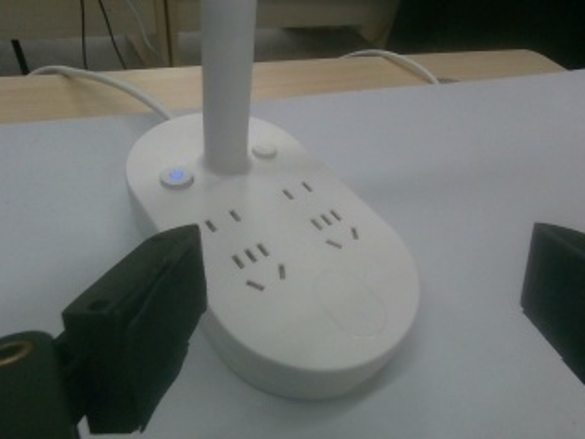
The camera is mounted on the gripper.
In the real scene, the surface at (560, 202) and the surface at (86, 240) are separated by 318 millimeters, point to point.
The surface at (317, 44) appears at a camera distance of 1907 millimeters.
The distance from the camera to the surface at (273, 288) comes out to 169 millimeters.
